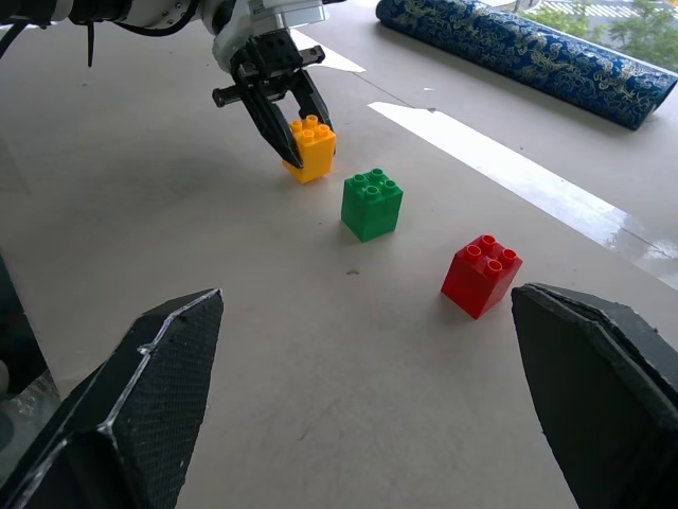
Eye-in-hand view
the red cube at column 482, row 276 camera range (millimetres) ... 252
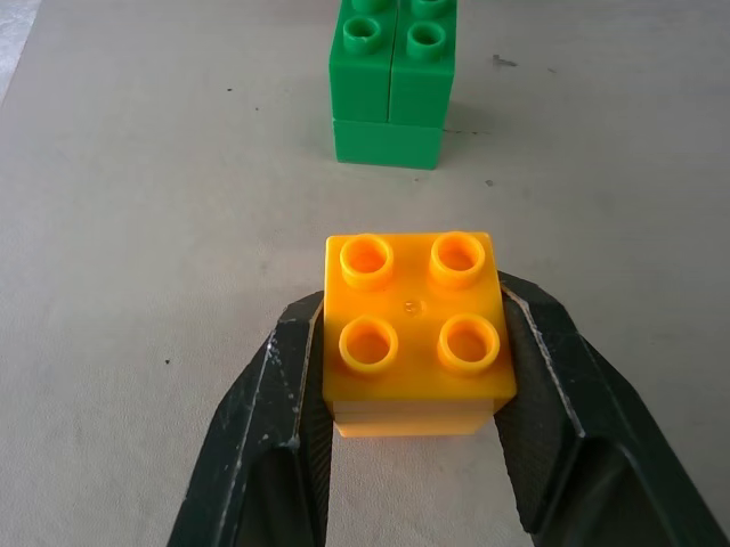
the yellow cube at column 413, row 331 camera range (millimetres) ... 80
